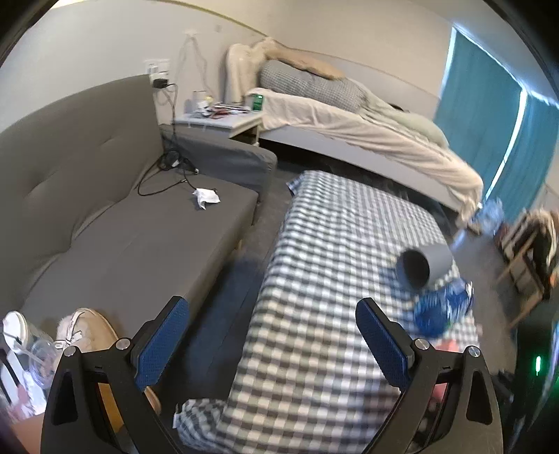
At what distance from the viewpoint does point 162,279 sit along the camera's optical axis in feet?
1.559

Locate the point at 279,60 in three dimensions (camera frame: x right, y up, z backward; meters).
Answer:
(0.065, 1.518, -1.358)

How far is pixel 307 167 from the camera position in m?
1.734

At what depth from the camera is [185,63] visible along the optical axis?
812mm

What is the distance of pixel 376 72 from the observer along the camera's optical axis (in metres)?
1.839

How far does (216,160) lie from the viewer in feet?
2.629

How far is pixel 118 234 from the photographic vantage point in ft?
1.778

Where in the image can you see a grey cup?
(424, 265)

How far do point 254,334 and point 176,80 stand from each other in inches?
48.44

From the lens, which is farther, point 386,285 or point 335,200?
point 335,200

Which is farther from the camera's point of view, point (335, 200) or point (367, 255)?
point (335, 200)

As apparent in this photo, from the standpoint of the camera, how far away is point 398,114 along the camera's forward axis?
1451 millimetres

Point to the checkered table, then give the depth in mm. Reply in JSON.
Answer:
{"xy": [332, 244], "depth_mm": 340}

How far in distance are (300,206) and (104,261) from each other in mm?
535

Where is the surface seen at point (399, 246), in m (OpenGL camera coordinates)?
(0.251, -0.014, -0.369)

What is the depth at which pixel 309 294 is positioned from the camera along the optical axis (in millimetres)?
265

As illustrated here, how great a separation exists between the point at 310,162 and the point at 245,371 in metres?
1.720

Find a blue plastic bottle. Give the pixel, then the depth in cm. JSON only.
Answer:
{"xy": [442, 308], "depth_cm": 20.1}

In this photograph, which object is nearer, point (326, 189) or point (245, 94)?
point (326, 189)

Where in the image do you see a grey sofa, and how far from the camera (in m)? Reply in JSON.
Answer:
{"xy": [122, 227], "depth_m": 0.564}

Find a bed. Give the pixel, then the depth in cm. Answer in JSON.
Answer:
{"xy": [349, 122], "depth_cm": 121.4}

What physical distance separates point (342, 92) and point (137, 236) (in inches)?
61.93
